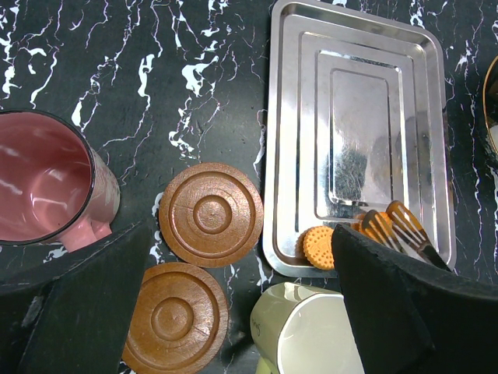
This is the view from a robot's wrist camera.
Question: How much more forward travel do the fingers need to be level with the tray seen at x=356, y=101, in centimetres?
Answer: 26.1 cm

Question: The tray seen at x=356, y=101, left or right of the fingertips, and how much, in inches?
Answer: right: 5.8 in

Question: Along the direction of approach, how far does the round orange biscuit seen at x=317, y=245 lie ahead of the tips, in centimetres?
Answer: 8.7 cm

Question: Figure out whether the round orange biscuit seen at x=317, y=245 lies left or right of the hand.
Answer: right

